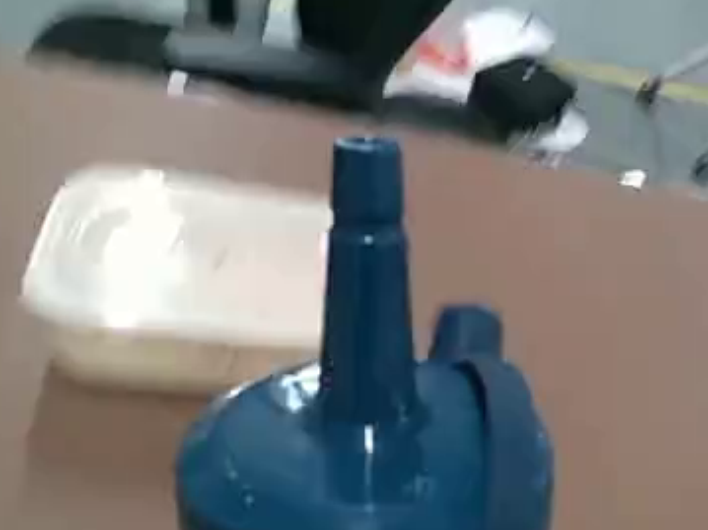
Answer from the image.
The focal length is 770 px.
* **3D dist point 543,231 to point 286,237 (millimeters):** 266
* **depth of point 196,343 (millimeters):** 400
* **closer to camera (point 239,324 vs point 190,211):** point 239,324
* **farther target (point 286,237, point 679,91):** point 679,91
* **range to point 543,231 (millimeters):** 638
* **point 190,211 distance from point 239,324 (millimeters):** 95
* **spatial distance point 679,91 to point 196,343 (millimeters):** 2814
